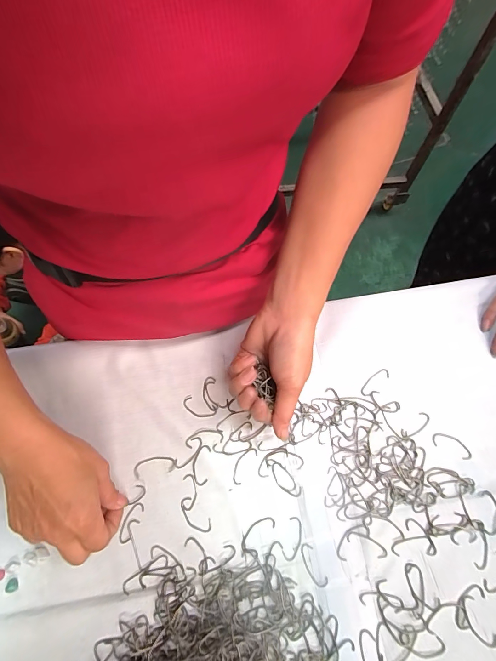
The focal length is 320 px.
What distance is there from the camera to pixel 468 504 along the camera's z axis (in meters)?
0.312

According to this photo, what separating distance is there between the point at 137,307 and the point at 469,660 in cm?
42.0

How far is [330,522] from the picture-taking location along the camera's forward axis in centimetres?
30.5

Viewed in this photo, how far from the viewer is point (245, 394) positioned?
28.1 centimetres

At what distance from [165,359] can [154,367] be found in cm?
1.5

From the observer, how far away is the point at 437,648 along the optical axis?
0.271 meters

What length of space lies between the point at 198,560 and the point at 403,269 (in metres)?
1.290

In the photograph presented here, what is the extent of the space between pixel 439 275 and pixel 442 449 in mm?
414

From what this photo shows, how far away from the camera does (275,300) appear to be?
0.286 m

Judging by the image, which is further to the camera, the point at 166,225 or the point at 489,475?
the point at 489,475

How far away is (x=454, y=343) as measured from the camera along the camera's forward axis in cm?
38.0

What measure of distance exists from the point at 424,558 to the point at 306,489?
12.2 centimetres

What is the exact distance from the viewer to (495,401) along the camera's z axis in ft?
1.156

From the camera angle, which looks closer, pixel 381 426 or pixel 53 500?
pixel 53 500

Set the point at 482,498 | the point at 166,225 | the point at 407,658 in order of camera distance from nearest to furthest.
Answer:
the point at 166,225, the point at 407,658, the point at 482,498

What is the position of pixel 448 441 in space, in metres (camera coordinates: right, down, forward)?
(0.209, 0.116, 0.334)

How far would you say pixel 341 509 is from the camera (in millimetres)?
310

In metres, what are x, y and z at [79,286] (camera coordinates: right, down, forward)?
(-0.151, -0.039, 0.286)

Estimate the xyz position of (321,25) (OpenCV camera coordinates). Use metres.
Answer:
(0.030, -0.126, 0.137)

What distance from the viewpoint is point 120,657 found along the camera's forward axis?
0.262m

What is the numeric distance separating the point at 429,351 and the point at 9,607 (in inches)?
19.15

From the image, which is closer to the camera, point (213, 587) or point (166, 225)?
point (166, 225)

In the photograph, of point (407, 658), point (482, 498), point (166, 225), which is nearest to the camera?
point (166, 225)
